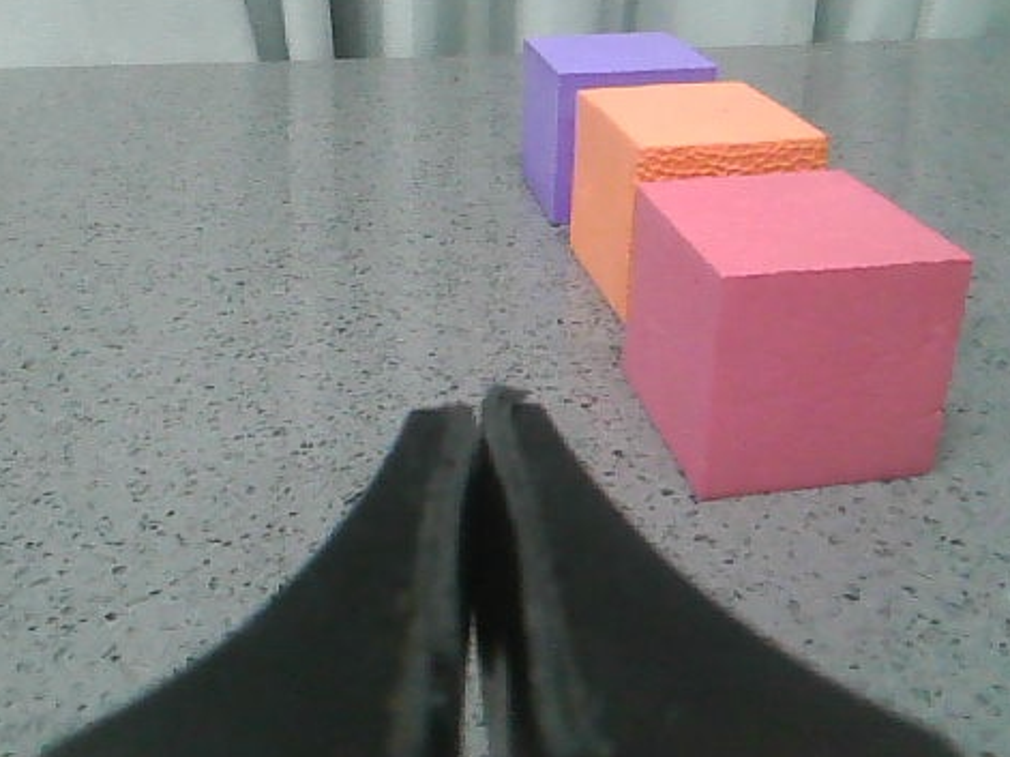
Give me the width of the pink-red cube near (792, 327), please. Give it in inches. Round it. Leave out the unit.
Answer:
3
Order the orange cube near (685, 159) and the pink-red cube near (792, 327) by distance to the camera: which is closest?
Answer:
pink-red cube
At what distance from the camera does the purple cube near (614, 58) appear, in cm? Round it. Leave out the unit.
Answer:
40
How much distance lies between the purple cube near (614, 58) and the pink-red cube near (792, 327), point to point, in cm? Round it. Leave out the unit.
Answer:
19
